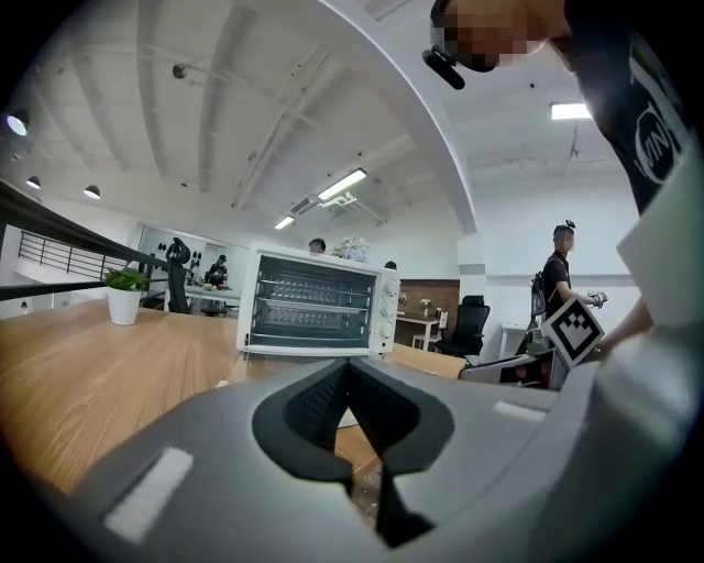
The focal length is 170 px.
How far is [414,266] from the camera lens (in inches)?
127.36

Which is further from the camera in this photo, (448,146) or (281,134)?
(281,134)

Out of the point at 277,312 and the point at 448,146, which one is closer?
the point at 277,312

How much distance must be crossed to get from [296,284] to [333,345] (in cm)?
19.6

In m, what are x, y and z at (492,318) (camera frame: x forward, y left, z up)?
(2.178, -2.374, -0.644)

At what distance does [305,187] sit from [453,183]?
3.509m

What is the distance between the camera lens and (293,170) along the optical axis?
10.699 ft

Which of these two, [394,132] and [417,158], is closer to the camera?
[394,132]

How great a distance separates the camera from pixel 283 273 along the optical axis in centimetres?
40.8

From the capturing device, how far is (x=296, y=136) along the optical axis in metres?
2.357

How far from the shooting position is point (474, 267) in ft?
7.254

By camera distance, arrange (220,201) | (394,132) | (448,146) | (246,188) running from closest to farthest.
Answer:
(448,146), (394,132), (246,188), (220,201)

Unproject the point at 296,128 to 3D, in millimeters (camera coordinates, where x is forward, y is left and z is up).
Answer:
(2172, 869, 2580)

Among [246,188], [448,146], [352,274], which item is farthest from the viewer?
[246,188]

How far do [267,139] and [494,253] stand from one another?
429.7 cm

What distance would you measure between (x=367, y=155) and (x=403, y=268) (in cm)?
232.3

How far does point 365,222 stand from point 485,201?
2.898 meters

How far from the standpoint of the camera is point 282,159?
2.939 meters

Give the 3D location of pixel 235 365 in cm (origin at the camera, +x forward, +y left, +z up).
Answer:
(27.6, 22.5, -17.5)

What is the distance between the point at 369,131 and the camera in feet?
6.978

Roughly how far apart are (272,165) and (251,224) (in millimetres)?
2683

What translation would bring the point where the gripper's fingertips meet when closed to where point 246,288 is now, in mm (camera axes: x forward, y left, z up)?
(227, 232, 32)

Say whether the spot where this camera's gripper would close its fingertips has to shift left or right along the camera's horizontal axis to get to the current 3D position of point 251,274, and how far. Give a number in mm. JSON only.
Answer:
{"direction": "left", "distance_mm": 224}

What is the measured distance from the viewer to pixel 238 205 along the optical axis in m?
4.598

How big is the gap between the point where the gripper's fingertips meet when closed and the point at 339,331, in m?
0.365

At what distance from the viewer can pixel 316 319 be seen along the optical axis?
0.442 metres

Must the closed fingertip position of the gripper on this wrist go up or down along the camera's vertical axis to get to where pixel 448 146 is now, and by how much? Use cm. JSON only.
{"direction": "up", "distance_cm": 110.4}
